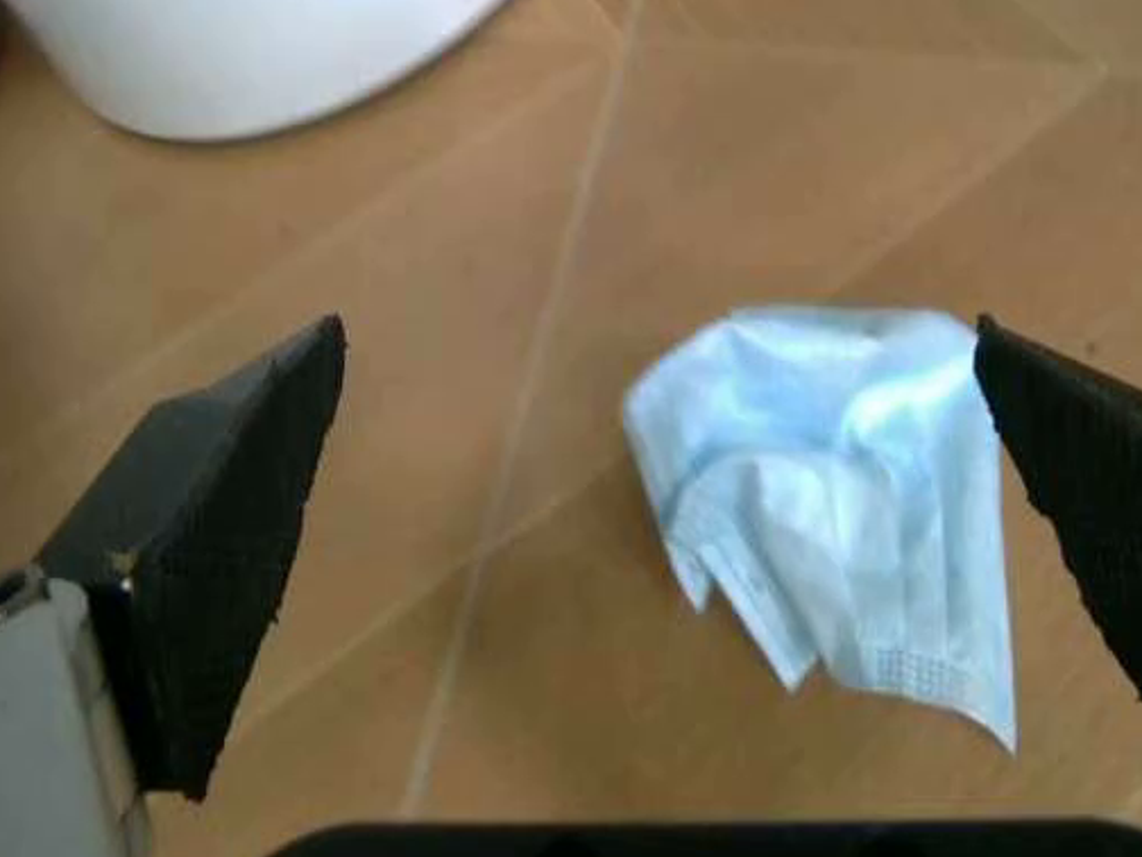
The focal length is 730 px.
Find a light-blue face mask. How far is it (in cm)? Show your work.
Pixel: (816, 447)
Opposite edges: (665, 543), (1000, 522)
Span in the image = sqrt((1000 - 665)^2 + (543 - 522)^2) = 336 px
Actual span: about 9.8 cm
Distance = focal length * actual span / span in the image = 730 * 9.8 / 336 = 21.3 cm
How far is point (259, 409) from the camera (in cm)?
9.0
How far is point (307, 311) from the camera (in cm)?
30.6
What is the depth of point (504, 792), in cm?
21.3
